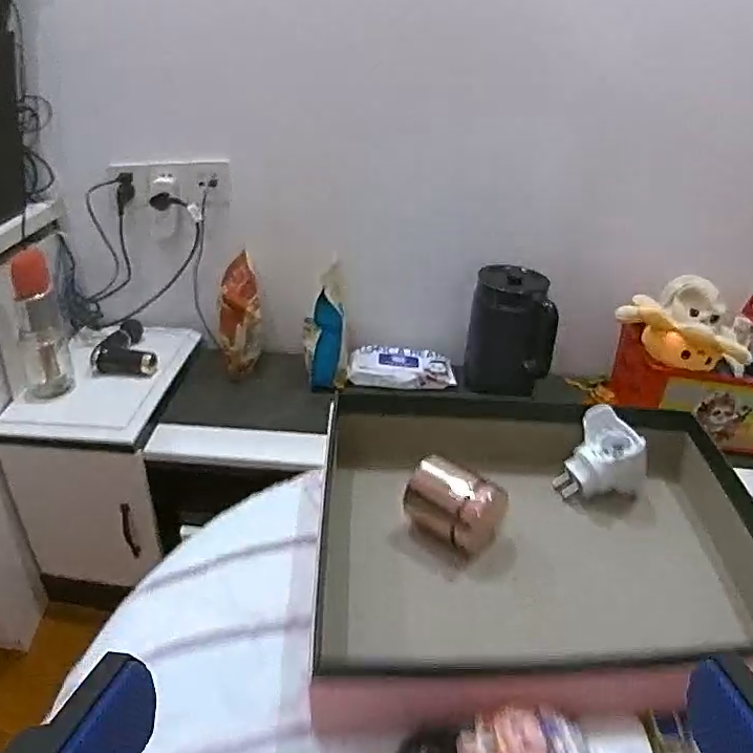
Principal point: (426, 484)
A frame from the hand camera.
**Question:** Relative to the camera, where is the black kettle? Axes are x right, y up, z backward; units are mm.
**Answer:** (164, 249, -1097)

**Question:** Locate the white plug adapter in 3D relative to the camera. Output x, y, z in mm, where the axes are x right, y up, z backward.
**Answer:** (135, 11, -449)

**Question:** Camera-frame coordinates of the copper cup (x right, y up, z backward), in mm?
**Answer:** (23, -18, -394)

